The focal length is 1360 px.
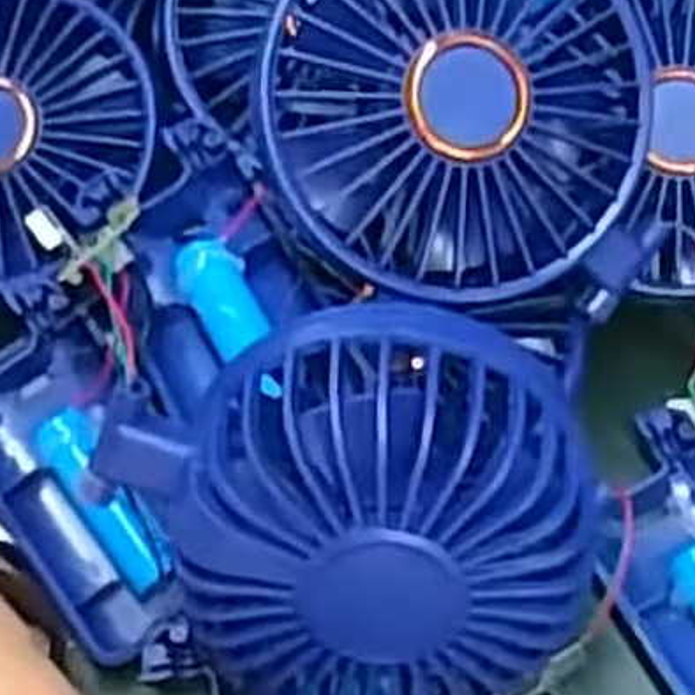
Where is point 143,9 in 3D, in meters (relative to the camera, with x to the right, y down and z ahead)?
(-0.059, -0.099, 0.411)

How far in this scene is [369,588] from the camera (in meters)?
0.263

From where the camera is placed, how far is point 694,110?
13.27 inches

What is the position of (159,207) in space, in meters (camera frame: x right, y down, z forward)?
(-0.046, -0.035, 0.344)

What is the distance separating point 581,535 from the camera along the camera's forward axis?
0.261 metres

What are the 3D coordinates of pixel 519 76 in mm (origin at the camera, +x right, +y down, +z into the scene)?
(37, -58, 291)

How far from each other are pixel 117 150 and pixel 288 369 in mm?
124

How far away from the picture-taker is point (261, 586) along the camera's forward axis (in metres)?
0.264

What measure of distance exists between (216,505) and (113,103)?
152mm

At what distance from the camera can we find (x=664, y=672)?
305mm

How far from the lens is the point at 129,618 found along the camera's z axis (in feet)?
1.144

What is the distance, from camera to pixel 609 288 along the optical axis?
1.046 ft

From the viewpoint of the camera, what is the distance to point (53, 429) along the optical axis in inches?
13.66

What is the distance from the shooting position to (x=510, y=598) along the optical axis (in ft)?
0.865
